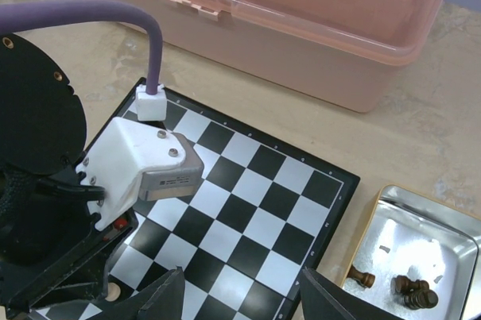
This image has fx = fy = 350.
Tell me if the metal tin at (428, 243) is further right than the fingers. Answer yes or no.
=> yes
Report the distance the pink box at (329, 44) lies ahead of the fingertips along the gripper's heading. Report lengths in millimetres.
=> 220 mm in the pointing direction.
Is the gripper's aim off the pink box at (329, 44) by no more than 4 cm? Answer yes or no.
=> no
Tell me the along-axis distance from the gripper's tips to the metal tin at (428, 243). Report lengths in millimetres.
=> 128 mm ahead.
